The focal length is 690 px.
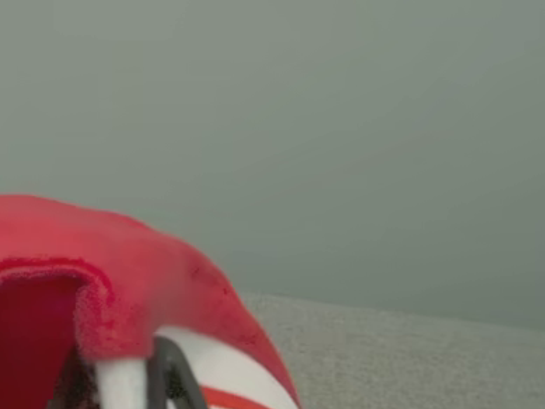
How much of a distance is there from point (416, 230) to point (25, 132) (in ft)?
1.029

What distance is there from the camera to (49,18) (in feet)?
1.605

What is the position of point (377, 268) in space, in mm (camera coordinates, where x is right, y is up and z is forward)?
(81, -52, 579)

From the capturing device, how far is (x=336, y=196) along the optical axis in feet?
1.801

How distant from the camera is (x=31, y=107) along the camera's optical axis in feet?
1.720

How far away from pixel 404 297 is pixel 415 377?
1.045ft

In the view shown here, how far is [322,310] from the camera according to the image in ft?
1.038

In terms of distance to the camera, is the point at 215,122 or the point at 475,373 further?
the point at 215,122

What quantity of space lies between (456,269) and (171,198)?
0.230m

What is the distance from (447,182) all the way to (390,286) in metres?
0.100

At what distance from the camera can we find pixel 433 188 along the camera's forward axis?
54.1cm

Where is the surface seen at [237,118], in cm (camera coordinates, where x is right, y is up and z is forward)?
(-2.7, 6.3, 52.2)

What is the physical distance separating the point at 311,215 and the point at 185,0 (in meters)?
0.188

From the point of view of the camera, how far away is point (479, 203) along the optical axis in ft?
1.789

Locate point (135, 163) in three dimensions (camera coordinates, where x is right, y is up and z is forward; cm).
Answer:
(-10.8, 3.3, 54.4)

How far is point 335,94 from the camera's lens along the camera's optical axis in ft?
1.674

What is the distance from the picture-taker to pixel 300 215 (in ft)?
1.833

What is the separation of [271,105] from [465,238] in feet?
0.594

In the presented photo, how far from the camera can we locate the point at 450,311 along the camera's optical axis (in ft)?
1.951
